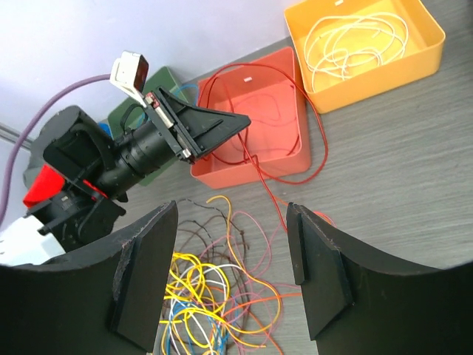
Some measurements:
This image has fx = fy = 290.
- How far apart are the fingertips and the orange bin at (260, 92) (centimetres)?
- 43.4 centimetres
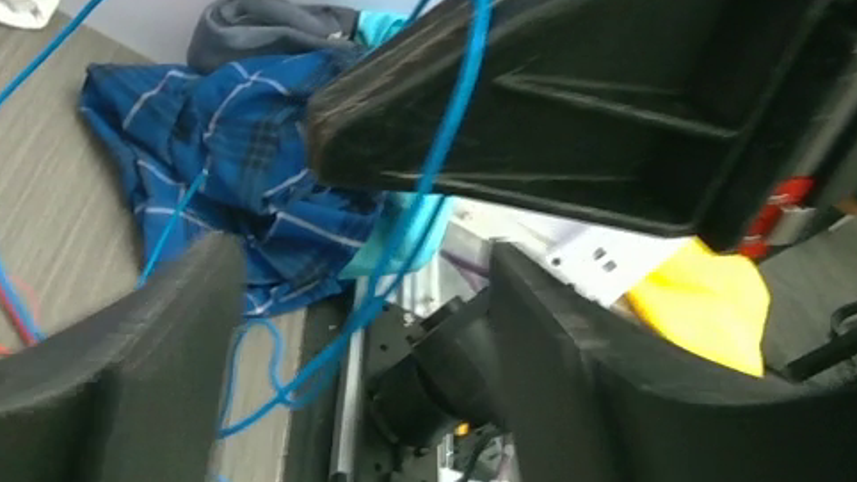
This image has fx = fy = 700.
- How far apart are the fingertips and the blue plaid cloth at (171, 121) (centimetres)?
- 40.8 centimetres
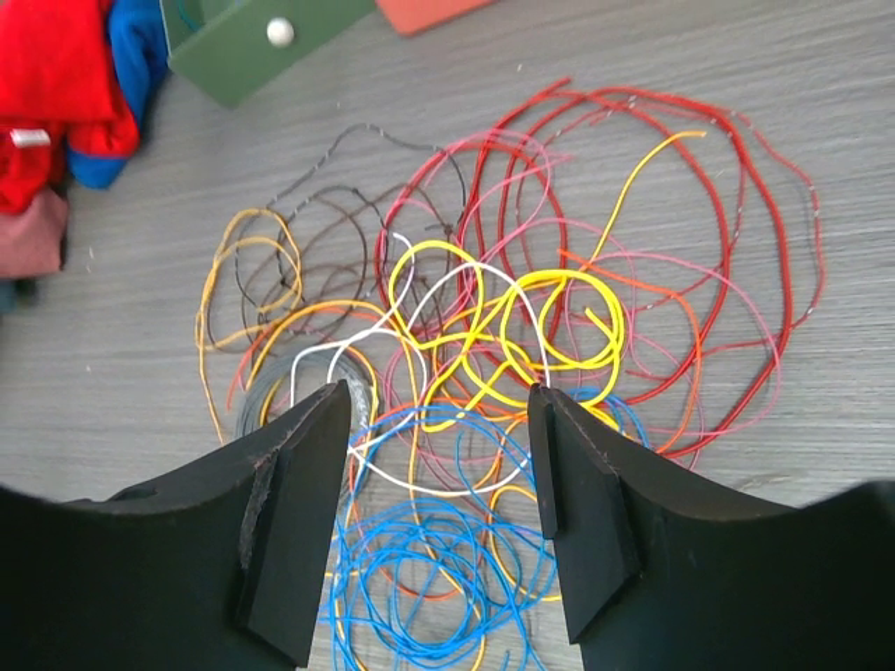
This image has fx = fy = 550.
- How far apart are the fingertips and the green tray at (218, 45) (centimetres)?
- 43.1 centimetres
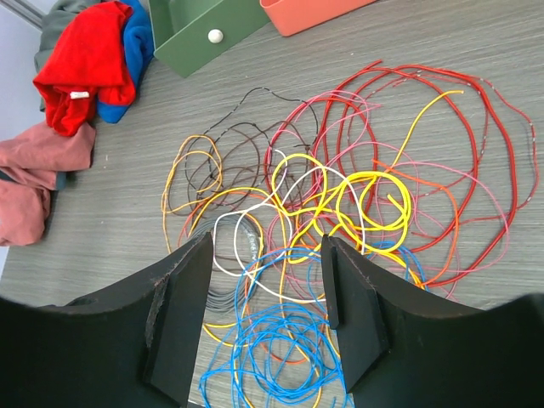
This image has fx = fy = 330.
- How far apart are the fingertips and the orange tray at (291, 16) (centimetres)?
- 38.3 centimetres
